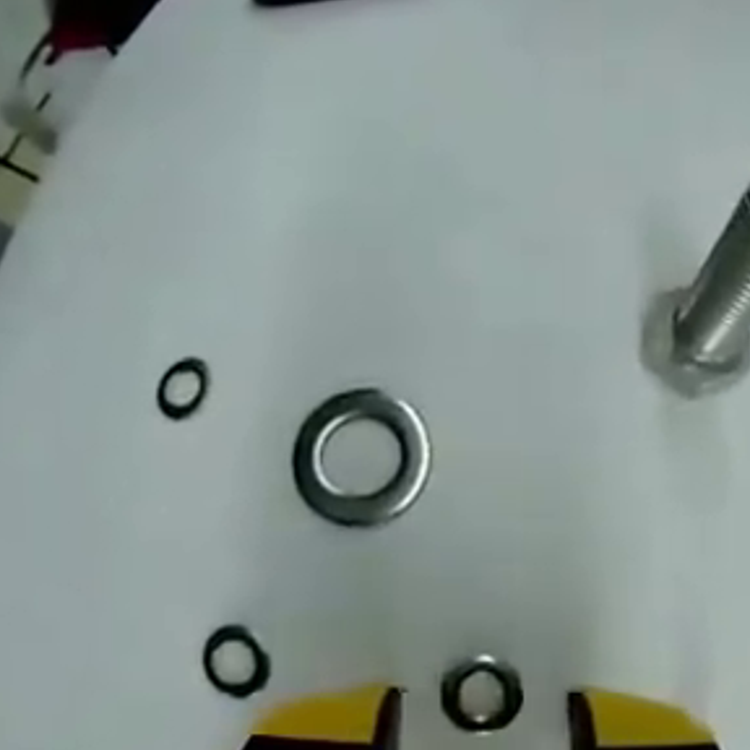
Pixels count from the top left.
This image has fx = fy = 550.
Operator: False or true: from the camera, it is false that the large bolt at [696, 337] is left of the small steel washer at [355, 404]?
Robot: true
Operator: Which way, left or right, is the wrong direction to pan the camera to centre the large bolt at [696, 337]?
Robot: left
